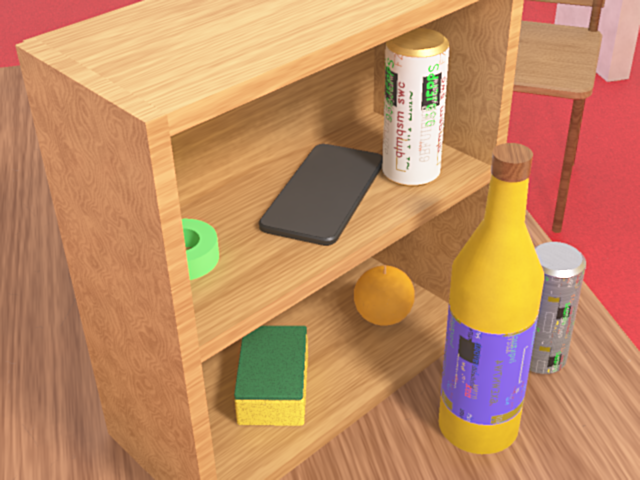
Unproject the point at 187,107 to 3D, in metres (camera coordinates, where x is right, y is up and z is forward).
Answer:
(-0.081, 0.081, 0.543)

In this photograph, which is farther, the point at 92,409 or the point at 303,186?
the point at 92,409

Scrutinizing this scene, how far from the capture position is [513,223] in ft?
2.286

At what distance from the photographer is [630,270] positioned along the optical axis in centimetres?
244.1

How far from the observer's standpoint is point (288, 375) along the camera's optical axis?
83.3 centimetres

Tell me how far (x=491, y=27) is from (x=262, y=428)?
1.370 ft

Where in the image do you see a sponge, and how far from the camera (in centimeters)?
[272, 376], 83.3 centimeters

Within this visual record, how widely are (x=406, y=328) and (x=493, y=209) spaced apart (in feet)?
0.908

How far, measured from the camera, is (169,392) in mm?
686

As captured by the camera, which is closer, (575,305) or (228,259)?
(228,259)

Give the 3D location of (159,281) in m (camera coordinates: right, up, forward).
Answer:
(-0.110, -0.028, 0.609)

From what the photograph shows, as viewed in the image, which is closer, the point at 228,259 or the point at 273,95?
the point at 228,259

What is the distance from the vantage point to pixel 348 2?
2.192ft

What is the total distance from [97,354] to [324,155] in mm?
276

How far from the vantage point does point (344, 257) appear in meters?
0.730

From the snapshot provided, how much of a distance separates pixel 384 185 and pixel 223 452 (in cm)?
28.4

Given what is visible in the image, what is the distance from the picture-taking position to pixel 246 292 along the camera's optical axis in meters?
0.697

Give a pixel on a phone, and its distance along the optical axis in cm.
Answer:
[322,195], 78.9 cm

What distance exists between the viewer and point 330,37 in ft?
2.027
